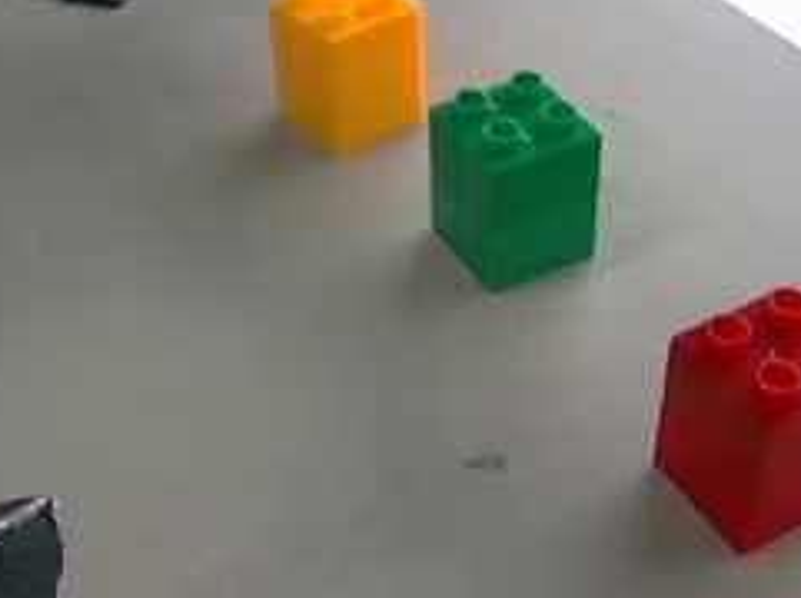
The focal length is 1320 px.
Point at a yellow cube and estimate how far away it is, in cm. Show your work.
Position in the image: (350, 71)
Edges: (278, 63), (423, 45)
Size in pixels = sqrt((423 - 278)^2 + (63 - 45)^2) = 146 px
Real size: about 4.0 cm
Depth = focal length * real size / size in pixels = 1320 * 4.0 / 146 = 36.2 cm
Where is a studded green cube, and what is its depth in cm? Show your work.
Position in the image: (513, 154)
Edges: (513, 78), (520, 280)
Size in pixels = sqrt((520 - 513)^2 + (280 - 78)^2) = 202 px
Real size: about 4.8 cm
Depth = focal length * real size / size in pixels = 1320 * 4.8 / 202 = 31.4 cm
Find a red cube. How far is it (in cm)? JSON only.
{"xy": [772, 390], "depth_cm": 23.5}
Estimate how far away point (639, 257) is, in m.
0.324
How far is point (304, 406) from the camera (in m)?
0.291
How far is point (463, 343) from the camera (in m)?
0.304
